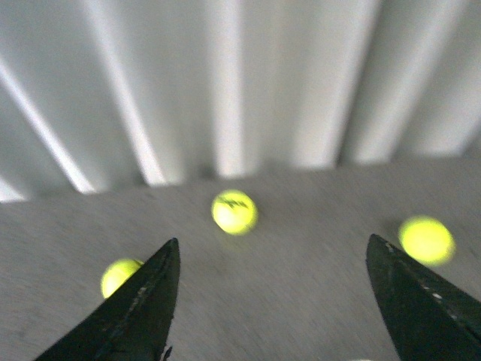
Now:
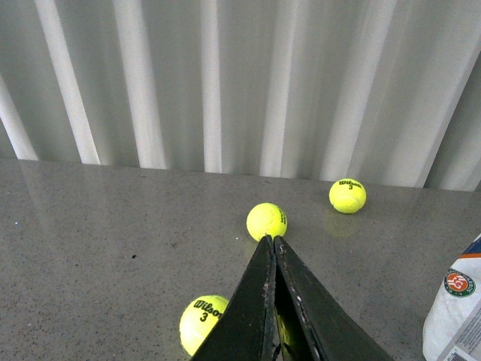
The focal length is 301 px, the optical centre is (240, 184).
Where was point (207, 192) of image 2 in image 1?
[73, 229]
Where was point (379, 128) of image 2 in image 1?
[271, 116]
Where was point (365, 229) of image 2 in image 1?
[256, 252]
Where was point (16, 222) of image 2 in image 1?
out of view
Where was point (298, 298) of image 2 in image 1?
on the gripper
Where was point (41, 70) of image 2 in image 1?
out of view
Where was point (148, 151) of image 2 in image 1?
out of view
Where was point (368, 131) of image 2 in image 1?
[257, 122]
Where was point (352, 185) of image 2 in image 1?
[235, 205]
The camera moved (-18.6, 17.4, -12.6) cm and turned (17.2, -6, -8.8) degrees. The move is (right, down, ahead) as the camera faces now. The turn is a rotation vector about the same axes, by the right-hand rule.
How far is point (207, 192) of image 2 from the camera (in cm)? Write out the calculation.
In image 1: (73, 229)
Lens distortion: small
With the camera's turn undone = (73, 229) rotated by (-17.2, 6, 8.8) degrees = (89, 297)
Parallax in x = 89 - 207 = -118 px
Pixels from centre = 89 - 240 = -151 px
Depth = (focal length × move right - pixels from centre × move ahead) / parallax = (301 × (-18.6) - (-151) × (-12.6)) / (-118) = (-5598.6 - 1902.6) / (-118) = -7501.2 / (-118) = 63.6 cm
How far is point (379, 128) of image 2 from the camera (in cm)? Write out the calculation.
In image 1: (271, 116)
Lens distortion: small
With the camera's turn undone = (271, 116) rotated by (-17.2, 6, 8.8) degrees = (306, 215)
Parallax in y = 215 - 128 = 87 px
Pixels from centre = 215 - 184 = 31 px
Depth = (focal length × move down - pixels from centre × move ahead) / parallax = (301 × 17.4 - 31 × (-12.6)) / 87 = (5237.4 - (-390.6)) / 87 = 5628 / 87 = 64.7 cm
